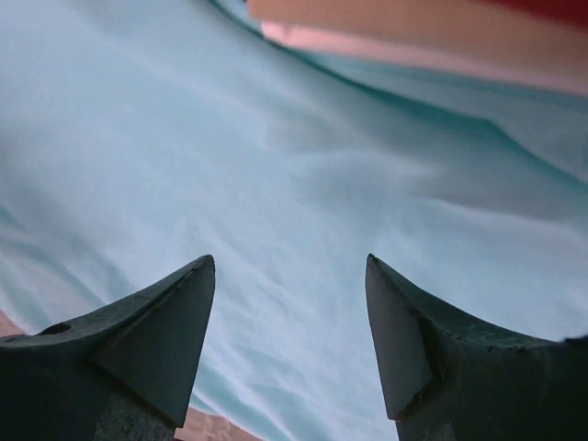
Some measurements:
Question: After a horizontal flip (left swapped with right), which half of the image would the part of the cream t-shirt at <396, 39> be in, left or right? Return JSON.
Answer: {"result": "left"}

Question: If a hook dragged the cream t-shirt at <396, 39> horizontally until it reached the nearer side edge of the picture, would it move left or right? Return JSON.
Answer: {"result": "right"}

